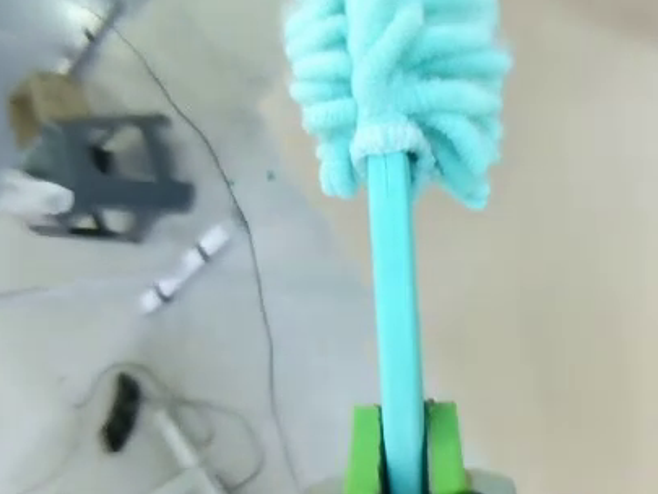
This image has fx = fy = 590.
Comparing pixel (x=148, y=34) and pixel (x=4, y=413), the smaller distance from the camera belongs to pixel (x=148, y=34).
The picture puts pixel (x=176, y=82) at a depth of 1.76 metres.
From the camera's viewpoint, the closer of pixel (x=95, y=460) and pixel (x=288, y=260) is pixel (x=288, y=260).
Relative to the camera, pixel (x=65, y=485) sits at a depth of 2.25 metres.
